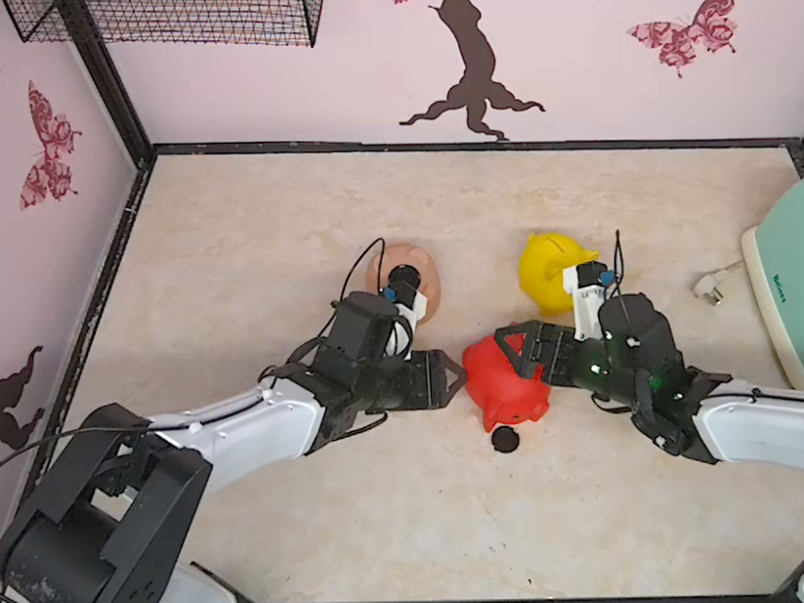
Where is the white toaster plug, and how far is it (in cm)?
(708, 286), 102.9 cm
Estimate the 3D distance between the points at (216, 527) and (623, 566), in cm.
48.0
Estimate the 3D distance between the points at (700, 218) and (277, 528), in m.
0.769
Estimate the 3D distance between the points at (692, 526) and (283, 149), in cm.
85.3
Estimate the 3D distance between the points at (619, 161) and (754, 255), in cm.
27.9
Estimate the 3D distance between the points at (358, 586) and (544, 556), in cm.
21.5
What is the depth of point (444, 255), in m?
1.092
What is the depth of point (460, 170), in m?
1.216
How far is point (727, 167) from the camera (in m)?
1.231
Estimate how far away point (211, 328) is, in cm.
100.2
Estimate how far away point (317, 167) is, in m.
1.218
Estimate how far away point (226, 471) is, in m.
0.536
